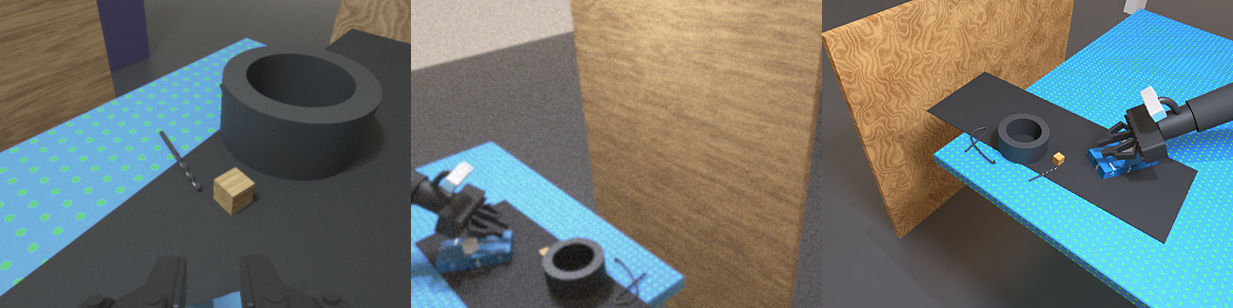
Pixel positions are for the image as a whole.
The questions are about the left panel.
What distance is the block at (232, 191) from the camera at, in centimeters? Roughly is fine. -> Depth: 19 centimeters.
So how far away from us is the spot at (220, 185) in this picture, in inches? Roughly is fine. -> It's roughly 8 inches from the lens.
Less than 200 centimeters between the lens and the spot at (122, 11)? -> yes
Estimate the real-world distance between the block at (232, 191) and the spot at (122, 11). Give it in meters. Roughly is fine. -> Somewhere around 1.61 meters.
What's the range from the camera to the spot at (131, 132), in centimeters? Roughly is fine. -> Roughly 27 centimeters from the viewpoint.
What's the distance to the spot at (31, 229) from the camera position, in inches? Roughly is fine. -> Somewhere near 8 inches.
